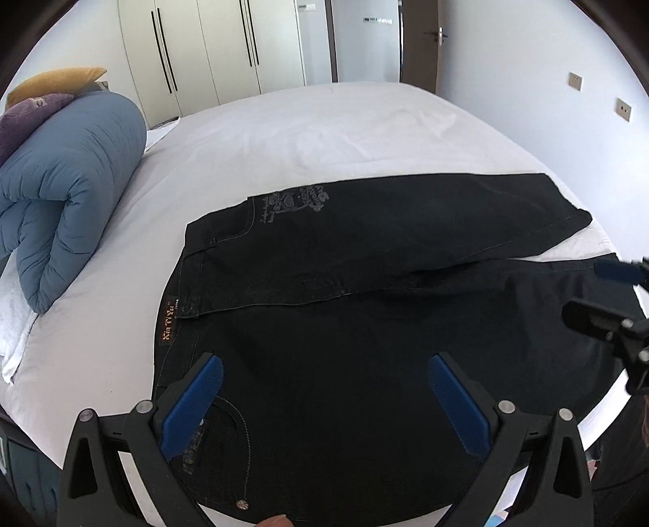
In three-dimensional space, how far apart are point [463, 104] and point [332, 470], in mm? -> 2496 mm.
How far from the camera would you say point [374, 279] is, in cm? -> 25.1 cm.
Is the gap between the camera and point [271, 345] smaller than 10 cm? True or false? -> False.
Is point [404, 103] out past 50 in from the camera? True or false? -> False.
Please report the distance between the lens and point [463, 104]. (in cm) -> 154.4 cm.
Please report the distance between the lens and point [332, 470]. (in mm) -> 149 mm.
